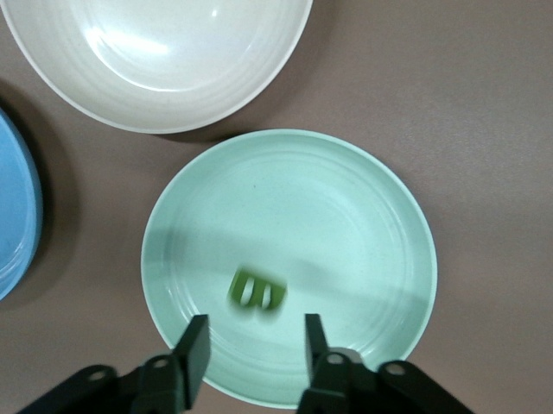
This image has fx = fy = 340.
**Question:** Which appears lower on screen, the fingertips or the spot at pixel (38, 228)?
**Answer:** The fingertips

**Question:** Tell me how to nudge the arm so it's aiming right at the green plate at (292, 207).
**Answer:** Right: 21 mm, up: 52 mm

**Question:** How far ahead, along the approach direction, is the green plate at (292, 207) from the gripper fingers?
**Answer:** Around 78 mm

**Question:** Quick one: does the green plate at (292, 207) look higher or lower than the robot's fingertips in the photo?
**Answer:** Higher

